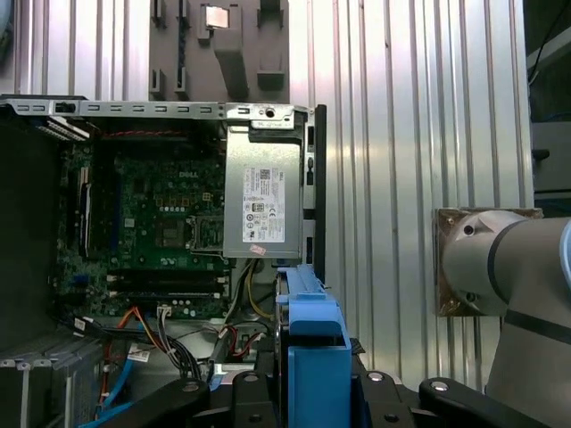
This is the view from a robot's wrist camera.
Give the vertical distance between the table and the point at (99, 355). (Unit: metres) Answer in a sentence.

Its height is 0.085 m.

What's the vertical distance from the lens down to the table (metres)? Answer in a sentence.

It's 0.523 m up.

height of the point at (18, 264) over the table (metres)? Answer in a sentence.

It's 0.104 m up.

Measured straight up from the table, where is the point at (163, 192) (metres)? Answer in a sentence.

Its height is 0.019 m.

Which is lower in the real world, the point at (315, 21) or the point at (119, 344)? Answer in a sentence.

The point at (315, 21) is lower.

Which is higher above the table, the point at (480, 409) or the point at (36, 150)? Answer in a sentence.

The point at (480, 409) is higher.

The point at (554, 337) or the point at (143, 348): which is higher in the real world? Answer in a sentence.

It's the point at (554, 337).

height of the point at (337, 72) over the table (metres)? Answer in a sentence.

It's 0.000 m up.

